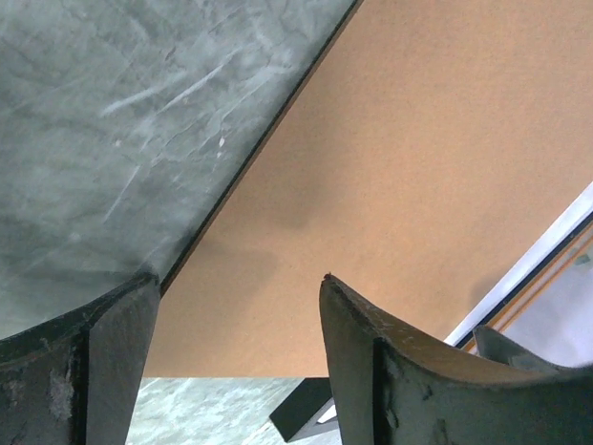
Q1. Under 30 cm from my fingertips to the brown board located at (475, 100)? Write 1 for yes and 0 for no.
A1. 1

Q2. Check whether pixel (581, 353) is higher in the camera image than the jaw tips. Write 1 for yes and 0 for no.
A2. 0

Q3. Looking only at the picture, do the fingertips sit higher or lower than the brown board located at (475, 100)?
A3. lower

